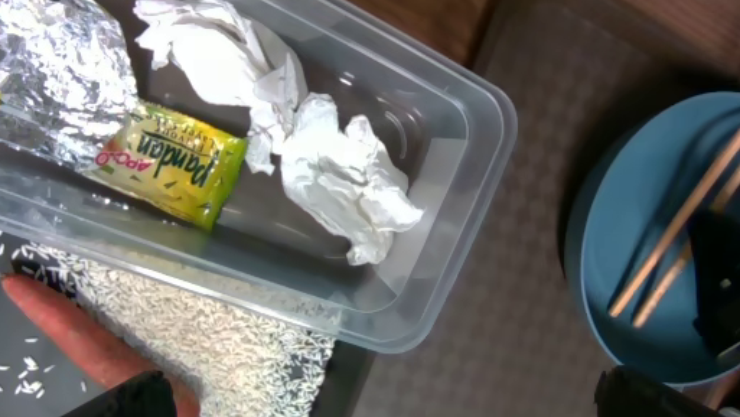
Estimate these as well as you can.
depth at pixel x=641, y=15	32.5 cm
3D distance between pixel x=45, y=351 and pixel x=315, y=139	19.9 cm
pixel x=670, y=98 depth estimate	34.1 cm
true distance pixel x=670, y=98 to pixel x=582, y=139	7.9 cm
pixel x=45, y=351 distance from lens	27.1 cm
